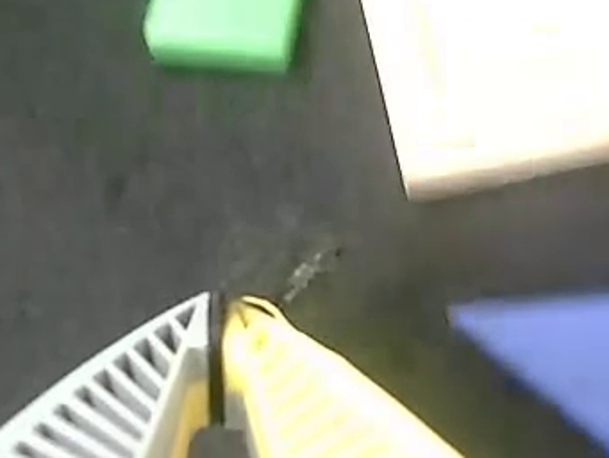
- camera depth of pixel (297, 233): 18.5 centimeters
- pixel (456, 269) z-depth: 17.9 centimeters
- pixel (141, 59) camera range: 20.4 centimeters
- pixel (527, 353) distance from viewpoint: 16.9 centimeters
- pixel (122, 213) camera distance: 19.1 centimeters
